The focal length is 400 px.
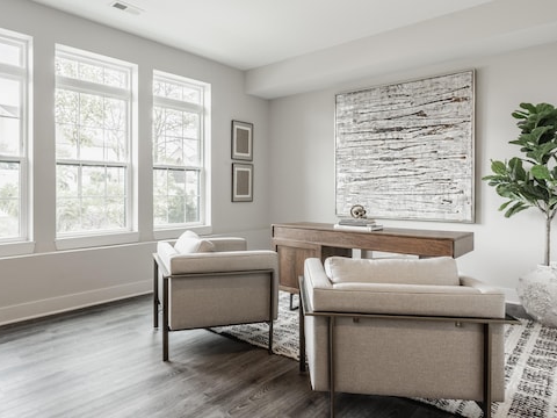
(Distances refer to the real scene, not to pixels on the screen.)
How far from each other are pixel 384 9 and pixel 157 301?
11.1 feet

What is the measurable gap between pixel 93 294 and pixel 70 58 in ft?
7.84

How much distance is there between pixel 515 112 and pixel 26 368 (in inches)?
177

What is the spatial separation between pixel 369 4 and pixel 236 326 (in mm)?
3121

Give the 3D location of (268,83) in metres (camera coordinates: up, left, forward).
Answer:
(1.71, 0.14, 5.41)

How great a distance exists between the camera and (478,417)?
2089 mm

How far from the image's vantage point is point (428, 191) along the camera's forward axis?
4655 millimetres

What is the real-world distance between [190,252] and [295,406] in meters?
1.20

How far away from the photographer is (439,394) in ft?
6.08

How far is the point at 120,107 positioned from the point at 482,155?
3.92 metres

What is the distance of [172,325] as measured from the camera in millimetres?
2572

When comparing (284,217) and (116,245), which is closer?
(116,245)

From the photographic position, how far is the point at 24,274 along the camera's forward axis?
134 inches

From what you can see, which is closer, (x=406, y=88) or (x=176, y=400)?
(x=176, y=400)

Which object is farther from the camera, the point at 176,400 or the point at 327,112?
the point at 327,112

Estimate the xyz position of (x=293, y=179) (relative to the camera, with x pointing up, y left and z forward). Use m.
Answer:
(0.44, -0.20, 5.93)

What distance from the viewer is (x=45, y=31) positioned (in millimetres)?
3557

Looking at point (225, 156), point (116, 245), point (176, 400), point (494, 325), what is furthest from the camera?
point (225, 156)

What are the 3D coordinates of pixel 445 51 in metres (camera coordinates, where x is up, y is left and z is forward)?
(1.58, -1.66, 4.13)

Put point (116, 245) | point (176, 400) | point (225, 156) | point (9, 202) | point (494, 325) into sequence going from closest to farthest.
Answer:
1. point (494, 325)
2. point (176, 400)
3. point (9, 202)
4. point (116, 245)
5. point (225, 156)

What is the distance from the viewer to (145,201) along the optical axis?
4446mm

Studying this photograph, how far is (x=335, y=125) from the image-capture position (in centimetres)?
538

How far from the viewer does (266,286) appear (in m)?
2.80
